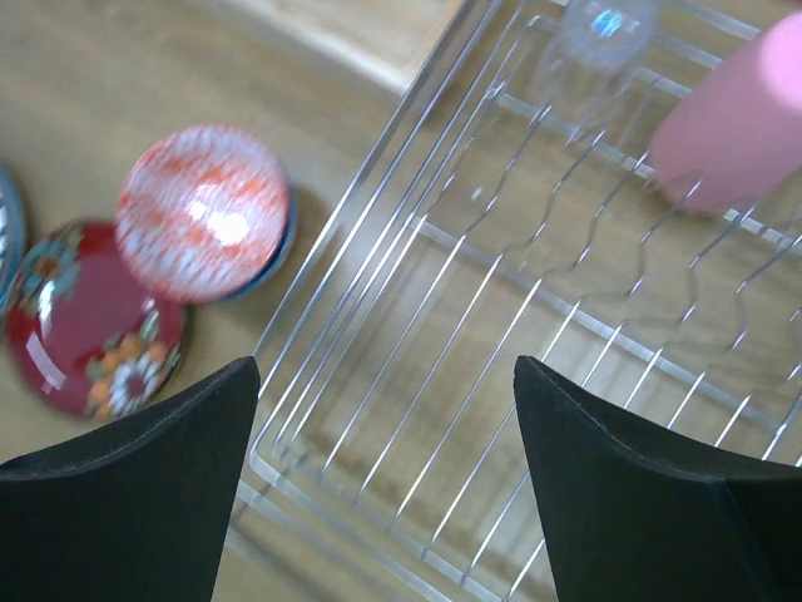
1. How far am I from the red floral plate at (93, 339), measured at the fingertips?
about 347 mm
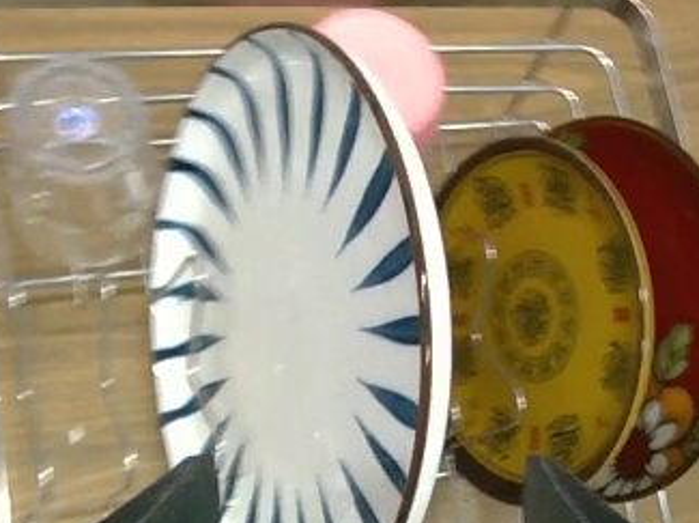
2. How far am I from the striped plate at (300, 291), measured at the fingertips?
about 145 mm
